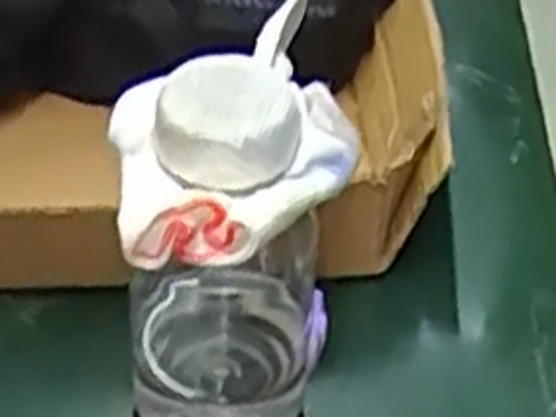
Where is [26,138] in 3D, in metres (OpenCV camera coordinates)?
(-0.120, -0.033, 0.611)

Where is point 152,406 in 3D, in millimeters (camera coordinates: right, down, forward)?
(-45, 71, 466)

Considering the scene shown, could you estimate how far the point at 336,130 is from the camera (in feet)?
1.316

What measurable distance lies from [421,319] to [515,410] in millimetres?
57

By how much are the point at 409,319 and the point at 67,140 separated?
18.5 cm

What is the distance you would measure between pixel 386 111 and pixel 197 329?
6.22 inches

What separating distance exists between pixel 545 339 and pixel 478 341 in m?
0.026

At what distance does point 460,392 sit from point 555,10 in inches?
9.92

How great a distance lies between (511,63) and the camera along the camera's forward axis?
645 mm

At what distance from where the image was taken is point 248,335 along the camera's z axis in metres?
0.477

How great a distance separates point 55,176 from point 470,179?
0.193 metres

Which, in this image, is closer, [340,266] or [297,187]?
[297,187]

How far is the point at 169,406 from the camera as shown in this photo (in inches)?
18.27

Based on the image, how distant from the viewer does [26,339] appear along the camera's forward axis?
506 millimetres

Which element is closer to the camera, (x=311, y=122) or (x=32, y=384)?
(x=311, y=122)

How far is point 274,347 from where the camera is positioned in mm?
477

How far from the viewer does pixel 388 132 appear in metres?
0.573

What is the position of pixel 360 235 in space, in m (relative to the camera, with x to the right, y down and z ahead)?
(0.033, 0.010, 0.511)

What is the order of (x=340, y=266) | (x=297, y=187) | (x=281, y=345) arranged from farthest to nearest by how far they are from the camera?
(x=340, y=266) > (x=281, y=345) > (x=297, y=187)

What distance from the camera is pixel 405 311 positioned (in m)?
0.527

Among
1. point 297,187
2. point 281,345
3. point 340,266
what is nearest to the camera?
point 297,187

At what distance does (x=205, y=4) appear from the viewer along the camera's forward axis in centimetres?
55.8
